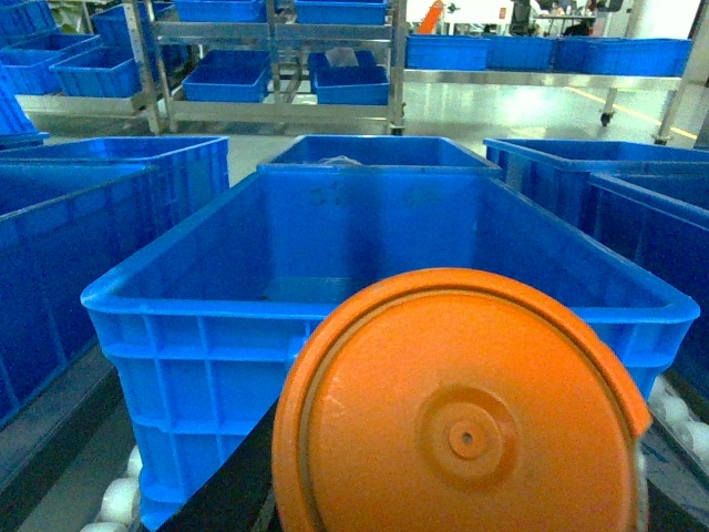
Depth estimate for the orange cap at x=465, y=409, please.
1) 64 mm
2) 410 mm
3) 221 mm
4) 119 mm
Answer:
1
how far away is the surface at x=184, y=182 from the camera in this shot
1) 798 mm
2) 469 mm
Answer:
1
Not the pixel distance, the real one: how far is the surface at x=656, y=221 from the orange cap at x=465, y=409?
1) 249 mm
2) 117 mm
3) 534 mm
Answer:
3
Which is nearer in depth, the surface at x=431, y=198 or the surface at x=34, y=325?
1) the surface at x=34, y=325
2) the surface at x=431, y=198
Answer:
1
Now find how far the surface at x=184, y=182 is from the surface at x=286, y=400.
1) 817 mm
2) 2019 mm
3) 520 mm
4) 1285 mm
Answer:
1
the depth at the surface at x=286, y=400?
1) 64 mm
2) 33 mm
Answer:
1
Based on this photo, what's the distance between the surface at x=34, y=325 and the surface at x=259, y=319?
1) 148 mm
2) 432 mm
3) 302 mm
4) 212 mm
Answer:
3
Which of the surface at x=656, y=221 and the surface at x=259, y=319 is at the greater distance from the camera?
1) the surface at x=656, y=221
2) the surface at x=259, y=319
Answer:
1
